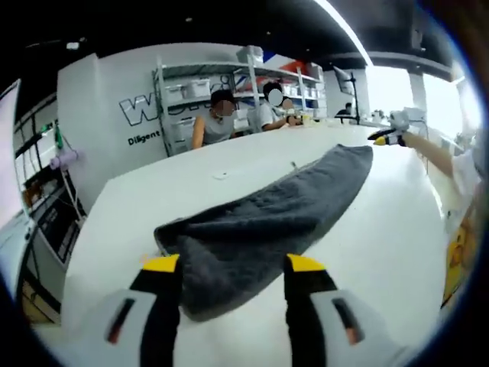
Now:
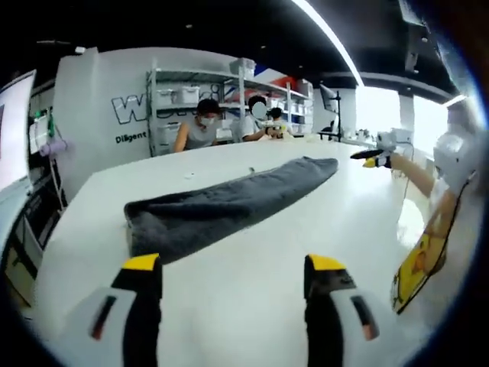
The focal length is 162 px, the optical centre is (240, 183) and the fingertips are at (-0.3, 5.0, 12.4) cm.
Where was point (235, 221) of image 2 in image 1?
[305, 238]
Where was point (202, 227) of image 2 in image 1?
[268, 253]
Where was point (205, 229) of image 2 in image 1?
[274, 256]
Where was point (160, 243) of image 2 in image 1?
[219, 286]
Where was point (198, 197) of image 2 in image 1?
[246, 207]
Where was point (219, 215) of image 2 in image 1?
[283, 232]
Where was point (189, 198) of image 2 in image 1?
[237, 209]
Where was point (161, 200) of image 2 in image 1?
[202, 217]
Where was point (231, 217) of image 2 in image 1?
[298, 234]
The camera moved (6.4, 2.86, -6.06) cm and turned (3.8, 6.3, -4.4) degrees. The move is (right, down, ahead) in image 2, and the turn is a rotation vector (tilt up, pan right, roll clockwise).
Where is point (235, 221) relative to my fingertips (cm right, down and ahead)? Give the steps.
Same point in image 1: (305, 238)
Lens distortion: too large to triangulate
Depth ≈ 25.3 cm
Right of the camera = (x − centre x) × depth / focal length = (235 − 240) × 25.3 / 162 = -0.8 cm
Down from the camera = (y − centre y) × depth / focal length = (221 − 183) × 25.3 / 162 = 5.9 cm
From the fingertips = (right, down, depth) − fingertips = (-0.8, 5.9, 25.3) − (-0.3, 5.0, 12.4) = (-0.5, 0.9, 12.9) cm
Is that point where the fingertips would close? no
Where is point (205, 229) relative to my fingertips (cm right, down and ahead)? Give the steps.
Same point in image 1: (274, 256)
Lens distortion: too large to triangulate
Depth ≈ 22.7 cm
Right of the camera ≈ -5.2 cm
Down from the camera ≈ 6.8 cm
From the fingertips = (right, down, depth) − fingertips = (-5.2, 6.8, 22.7) − (-0.3, 5.0, 12.4) = (-4.9, 1.8, 10.3) cm
Is that point where the fingertips would close? no
